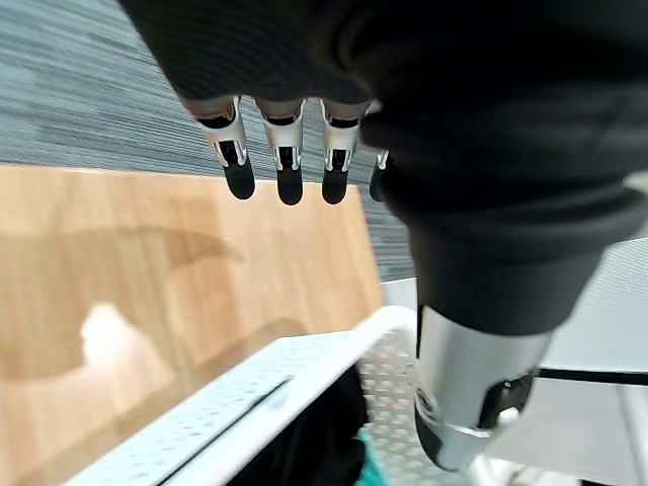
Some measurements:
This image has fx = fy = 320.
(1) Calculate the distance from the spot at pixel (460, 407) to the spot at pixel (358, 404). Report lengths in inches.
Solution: around 8 inches
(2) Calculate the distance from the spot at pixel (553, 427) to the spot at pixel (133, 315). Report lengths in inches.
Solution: around 25 inches
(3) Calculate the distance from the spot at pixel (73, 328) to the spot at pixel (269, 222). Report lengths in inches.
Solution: around 7 inches
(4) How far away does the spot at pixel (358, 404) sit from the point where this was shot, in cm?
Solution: around 28 centimetres
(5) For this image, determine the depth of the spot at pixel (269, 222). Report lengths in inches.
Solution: around 13 inches
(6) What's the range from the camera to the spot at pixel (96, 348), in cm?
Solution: around 21 centimetres
